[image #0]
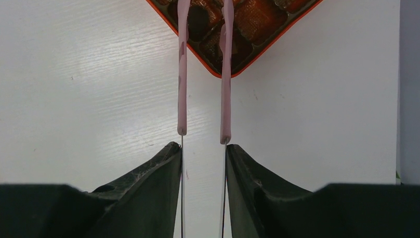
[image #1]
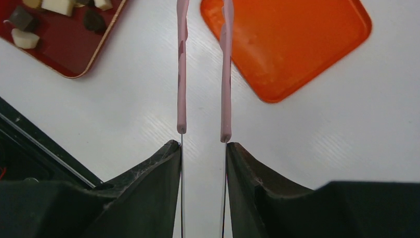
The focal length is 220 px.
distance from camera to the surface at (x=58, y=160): 36 cm
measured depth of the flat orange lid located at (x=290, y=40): 32 cm
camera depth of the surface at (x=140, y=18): 33 cm
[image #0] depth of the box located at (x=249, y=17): 23 cm
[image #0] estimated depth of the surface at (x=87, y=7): 24 cm
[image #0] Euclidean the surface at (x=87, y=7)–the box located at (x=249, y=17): 18 cm
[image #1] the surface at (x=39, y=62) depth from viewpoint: 32 cm
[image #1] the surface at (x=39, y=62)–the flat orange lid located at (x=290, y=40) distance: 36 cm
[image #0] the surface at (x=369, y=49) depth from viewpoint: 27 cm
